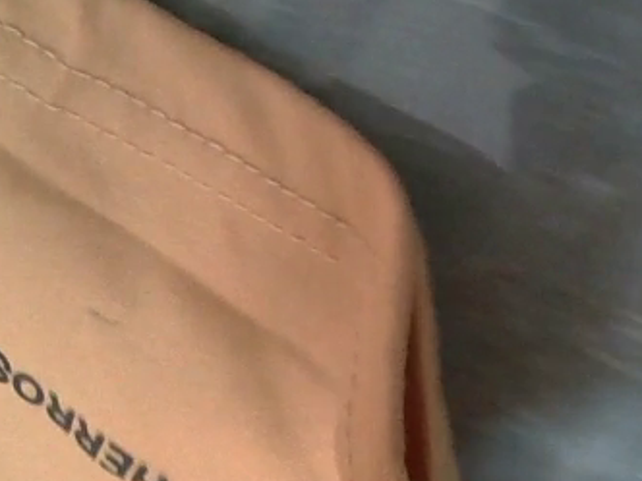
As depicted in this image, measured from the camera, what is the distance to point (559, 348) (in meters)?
0.095

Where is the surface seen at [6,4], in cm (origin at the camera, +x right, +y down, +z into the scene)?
(-4.0, -3.0, 10.9)

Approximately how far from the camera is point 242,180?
0.337ft

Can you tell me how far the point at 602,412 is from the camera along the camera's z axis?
95mm

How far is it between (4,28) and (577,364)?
0.087 metres

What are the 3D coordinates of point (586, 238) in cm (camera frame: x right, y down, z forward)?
(3.2, 0.0, 8.8)

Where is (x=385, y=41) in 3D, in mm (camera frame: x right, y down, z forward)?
(8, -23, 90)

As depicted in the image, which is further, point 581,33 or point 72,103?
point 72,103

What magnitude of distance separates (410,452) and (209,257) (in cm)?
4.1

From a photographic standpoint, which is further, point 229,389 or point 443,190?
point 229,389

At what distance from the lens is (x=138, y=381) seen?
12.2cm

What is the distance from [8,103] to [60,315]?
0.032 metres

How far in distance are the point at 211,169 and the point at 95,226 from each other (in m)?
0.022

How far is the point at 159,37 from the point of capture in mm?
102

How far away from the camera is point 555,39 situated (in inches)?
3.21

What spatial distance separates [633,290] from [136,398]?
0.257 feet

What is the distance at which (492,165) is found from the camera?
0.090 meters

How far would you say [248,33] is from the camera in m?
0.098

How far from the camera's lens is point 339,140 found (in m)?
0.095

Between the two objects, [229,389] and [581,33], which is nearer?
[581,33]

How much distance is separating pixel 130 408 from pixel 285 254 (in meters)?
0.042
